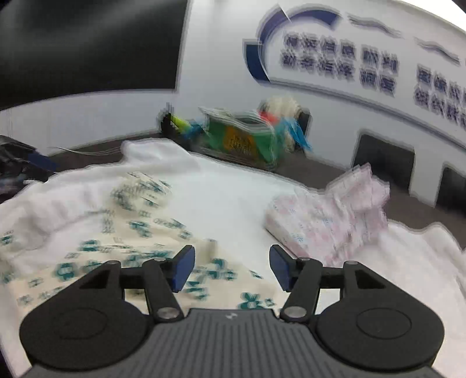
1. After a vertical flip (top swapped with bottom), which half of the image would the part of the cream flowered garment at pixel column 133, row 235 be in, left or right?
left
2. If this image were displayed mirrored, would the part of the cream flowered garment at pixel column 133, row 235 show up on the right or left half?
right
